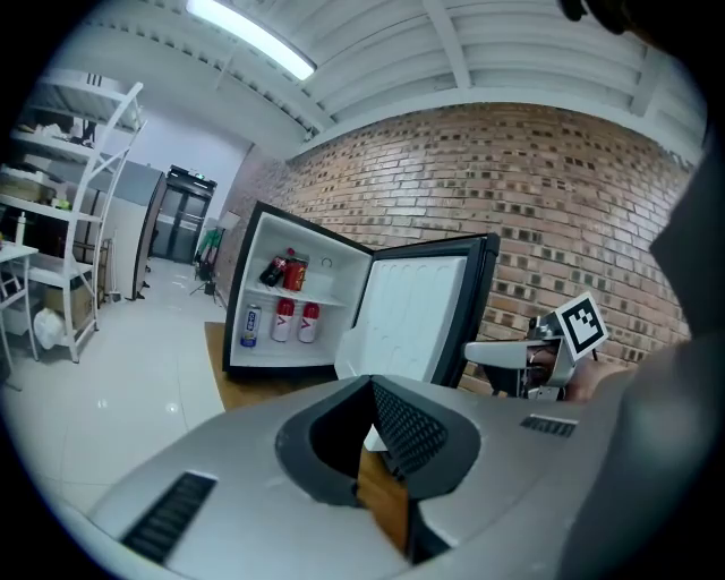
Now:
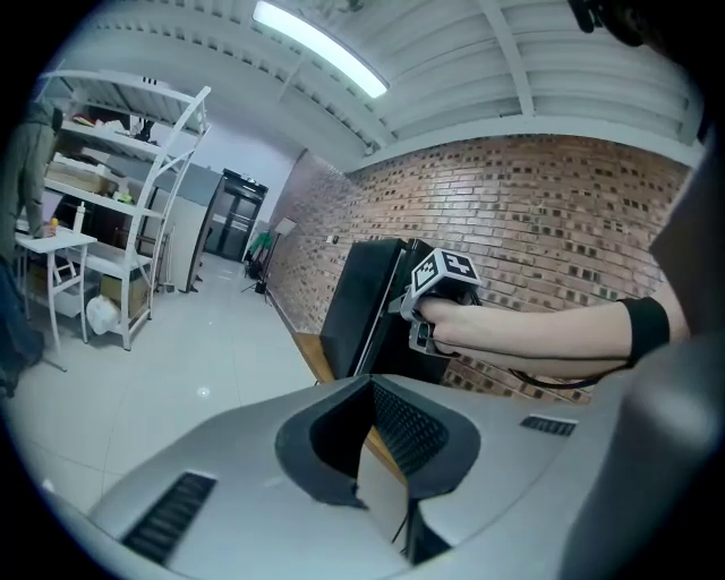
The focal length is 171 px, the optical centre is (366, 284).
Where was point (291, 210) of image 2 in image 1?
[238, 203]
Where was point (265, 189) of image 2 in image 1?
[214, 184]
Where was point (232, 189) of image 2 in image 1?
[180, 187]
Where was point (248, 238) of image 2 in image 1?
[198, 238]
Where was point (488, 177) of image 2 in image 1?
[415, 148]
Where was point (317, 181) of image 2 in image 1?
[262, 172]
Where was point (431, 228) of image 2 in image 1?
[356, 205]
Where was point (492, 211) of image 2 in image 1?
[416, 180]
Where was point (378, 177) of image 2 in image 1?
[314, 161]
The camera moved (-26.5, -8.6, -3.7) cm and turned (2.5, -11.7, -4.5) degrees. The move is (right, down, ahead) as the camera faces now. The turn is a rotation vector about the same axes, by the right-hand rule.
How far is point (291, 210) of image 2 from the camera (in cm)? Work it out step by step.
Match in image 1: (238, 203)
Lens distortion: too large to triangulate
Depth by eye: about 392.9 cm
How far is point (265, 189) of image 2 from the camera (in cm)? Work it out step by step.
Match in image 1: (214, 184)
Lens distortion: too large to triangulate
Depth by eye: about 407.5 cm
